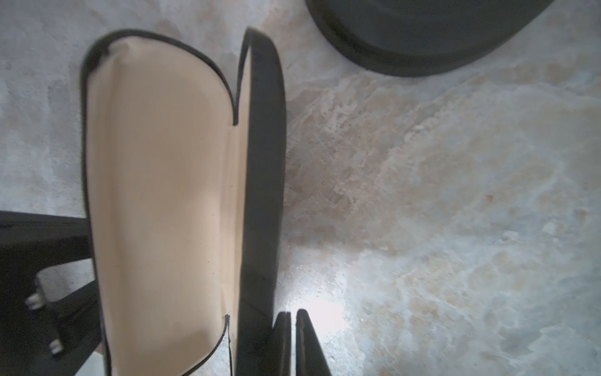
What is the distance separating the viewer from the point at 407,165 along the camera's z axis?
0.11 metres

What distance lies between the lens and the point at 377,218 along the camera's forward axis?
0.12m

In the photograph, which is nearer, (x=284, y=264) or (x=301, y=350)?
(x=301, y=350)

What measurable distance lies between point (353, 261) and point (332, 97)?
88 mm

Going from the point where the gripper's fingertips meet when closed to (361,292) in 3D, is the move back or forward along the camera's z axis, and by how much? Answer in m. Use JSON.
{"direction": "forward", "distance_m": 0.032}

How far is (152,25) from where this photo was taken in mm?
130

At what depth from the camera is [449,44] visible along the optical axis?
0.09 m

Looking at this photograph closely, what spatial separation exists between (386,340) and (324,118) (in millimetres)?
130

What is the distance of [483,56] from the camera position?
100 millimetres

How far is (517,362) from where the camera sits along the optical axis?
0.386ft

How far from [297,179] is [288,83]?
50mm

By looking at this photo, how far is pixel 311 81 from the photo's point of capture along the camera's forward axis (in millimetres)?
113

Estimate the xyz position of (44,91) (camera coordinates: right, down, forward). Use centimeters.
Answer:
(-18.1, -7.2, 15.4)

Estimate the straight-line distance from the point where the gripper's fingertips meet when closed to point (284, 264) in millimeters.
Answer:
41

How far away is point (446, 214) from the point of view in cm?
11.1

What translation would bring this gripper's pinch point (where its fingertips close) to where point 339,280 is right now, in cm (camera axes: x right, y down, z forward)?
(2.8, -0.3, 3.3)

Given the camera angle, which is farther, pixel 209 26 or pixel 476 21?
pixel 209 26

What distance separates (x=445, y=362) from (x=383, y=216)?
9.2 cm

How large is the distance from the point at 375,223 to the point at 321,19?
10.0 cm

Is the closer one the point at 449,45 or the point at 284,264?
the point at 449,45

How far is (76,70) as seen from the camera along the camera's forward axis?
14.6 cm

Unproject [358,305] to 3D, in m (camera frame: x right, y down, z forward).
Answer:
(0.041, 0.062, 0.129)

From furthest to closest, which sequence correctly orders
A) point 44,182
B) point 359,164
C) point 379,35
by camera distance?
point 44,182 → point 359,164 → point 379,35

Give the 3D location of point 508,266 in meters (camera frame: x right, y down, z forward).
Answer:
(0.113, 0.034, 0.110)

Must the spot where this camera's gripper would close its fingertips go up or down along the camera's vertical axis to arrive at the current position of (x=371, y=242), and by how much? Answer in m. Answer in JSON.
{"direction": "up", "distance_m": 0.026}

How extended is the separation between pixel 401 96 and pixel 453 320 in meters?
0.12

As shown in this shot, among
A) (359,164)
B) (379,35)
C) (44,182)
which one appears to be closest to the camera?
(379,35)
